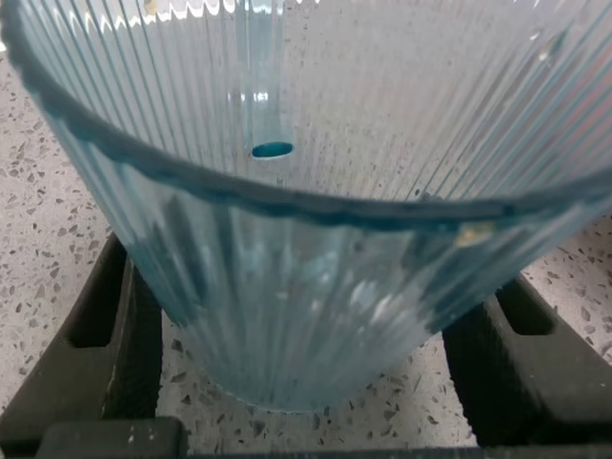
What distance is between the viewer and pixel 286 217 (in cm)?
4.2

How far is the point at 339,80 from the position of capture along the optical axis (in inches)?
5.23

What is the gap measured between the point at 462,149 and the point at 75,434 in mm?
106

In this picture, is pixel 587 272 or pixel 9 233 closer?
pixel 9 233

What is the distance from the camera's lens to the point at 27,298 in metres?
0.130

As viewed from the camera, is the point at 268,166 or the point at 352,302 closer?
the point at 352,302

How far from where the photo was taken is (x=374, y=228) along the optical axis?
1.70 inches

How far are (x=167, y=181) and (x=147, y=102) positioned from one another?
6.7 centimetres

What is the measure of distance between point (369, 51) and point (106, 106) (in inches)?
3.07

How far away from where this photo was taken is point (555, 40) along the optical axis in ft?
0.299

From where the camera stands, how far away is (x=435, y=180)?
0.399ft

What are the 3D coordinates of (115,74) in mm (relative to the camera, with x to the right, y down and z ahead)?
(-42, -34, 86)

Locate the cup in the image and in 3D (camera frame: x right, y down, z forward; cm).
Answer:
[307,293], at (0.0, 0.9, 5.6)

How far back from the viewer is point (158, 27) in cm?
9.7

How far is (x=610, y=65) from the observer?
0.266ft

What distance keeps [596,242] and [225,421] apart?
155 millimetres

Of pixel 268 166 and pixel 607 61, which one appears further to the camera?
pixel 268 166

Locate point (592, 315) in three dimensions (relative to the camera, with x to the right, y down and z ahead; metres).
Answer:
(0.100, 0.030, 0.155)
